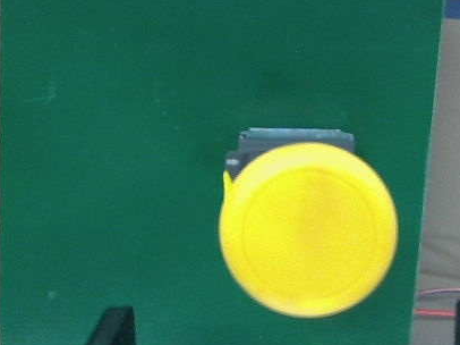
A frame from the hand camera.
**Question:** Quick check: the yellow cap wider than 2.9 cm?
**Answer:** Yes.

